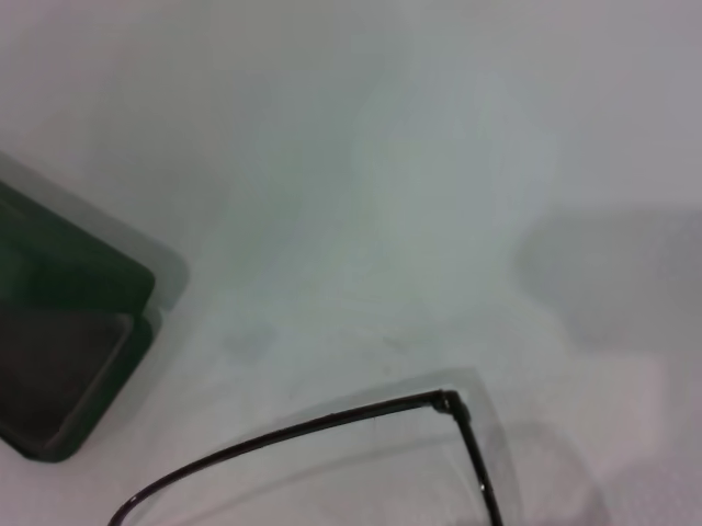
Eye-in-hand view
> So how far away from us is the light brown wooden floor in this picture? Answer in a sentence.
I don't see any light brown wooden floor in this image.
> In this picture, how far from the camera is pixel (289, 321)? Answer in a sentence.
From the viewpoint of this photo, pixel (289, 321) is 28.2 centimeters away.
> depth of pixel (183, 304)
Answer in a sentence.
Along the camera's viewing axis, pixel (183, 304) is 29.3 centimeters out.
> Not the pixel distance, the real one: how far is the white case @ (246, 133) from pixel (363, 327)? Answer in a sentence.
I can't tell, because I don't see any white case.
